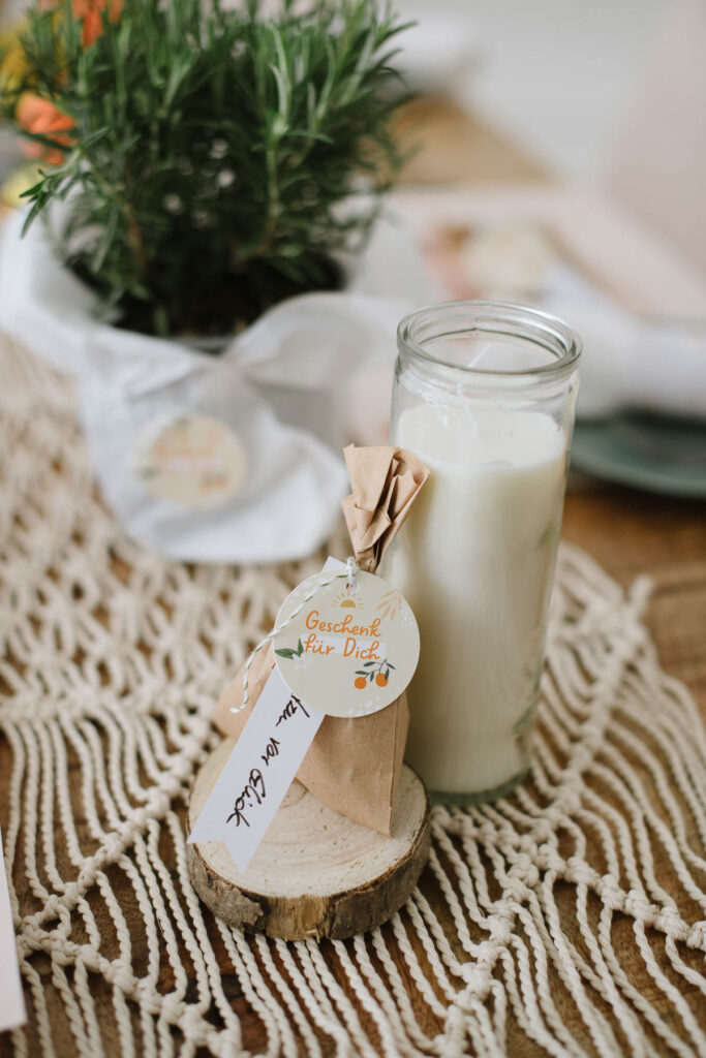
- distance camera the kraft paper bag at pixel column 382, row 734
Give it in millimeters.
- 476 millimetres.
- Camera distance of the round gift tag at pixel column 346, row 644 (millimeters)?
- 469 millimetres.
- Estimate how far the glass candle jar at pixel column 481, row 530 lies from the round gift tag at pixel column 346, row 644 in the physical scene. Give it in millimeters.
- 59 millimetres.
- How much depth separates the glass candle jar at pixel column 481, row 530 from the point at column 166, row 173 (millimeters)?
- 110 millimetres.
- the depth at the white paper label at pixel column 258, row 772 (millimeters)?
- 471 millimetres.
- Which one is closer up, the wooden wood slice coaster or the point at column 80, row 339?
- The wooden wood slice coaster.
